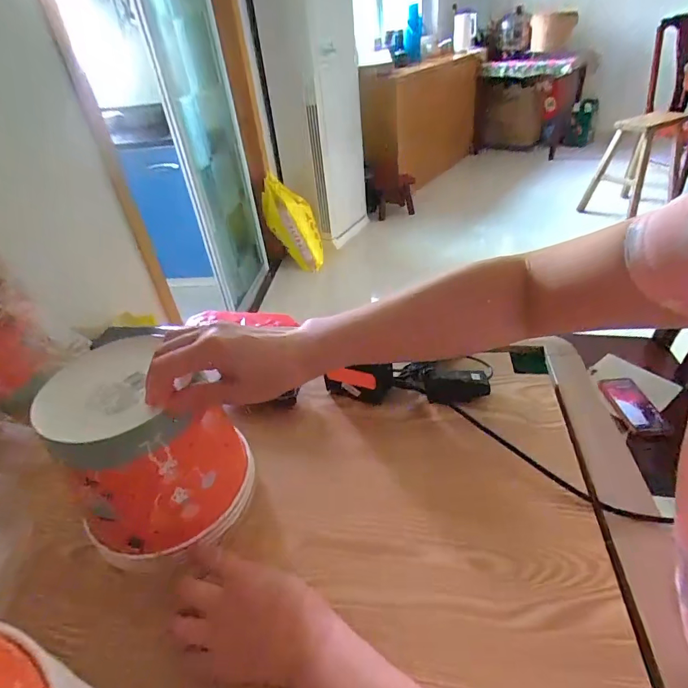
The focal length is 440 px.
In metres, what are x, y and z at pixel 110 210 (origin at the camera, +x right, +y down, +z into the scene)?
(-0.669, -0.383, 1.246)

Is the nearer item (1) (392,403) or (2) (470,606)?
(2) (470,606)

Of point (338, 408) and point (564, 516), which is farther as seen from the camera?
point (338, 408)

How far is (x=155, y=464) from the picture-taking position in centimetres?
33.7

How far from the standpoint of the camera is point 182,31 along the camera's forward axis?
168.9 cm

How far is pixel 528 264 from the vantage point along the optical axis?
0.374 meters

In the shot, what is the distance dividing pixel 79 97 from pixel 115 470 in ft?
3.547

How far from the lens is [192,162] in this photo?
181.4cm

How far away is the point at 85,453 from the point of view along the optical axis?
31.8cm

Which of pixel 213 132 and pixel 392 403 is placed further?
pixel 213 132

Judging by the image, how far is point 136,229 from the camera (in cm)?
135.7

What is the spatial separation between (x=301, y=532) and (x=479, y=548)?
15.8cm

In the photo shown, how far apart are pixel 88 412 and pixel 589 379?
103.1 centimetres

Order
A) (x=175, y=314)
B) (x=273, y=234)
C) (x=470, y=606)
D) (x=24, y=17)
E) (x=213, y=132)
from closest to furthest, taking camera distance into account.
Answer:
(x=470, y=606)
(x=24, y=17)
(x=175, y=314)
(x=213, y=132)
(x=273, y=234)

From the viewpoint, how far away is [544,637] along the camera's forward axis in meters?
0.323

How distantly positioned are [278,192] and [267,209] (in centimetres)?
13.8

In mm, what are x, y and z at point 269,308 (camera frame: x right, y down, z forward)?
(-489, -236, 2867)

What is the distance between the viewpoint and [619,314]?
340mm

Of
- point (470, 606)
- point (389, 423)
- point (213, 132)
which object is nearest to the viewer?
point (470, 606)

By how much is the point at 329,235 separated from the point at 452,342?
8.122 feet

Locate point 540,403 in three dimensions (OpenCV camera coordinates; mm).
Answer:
(230, 70, 510)

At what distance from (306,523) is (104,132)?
1.245m

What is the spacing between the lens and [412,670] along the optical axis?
315mm
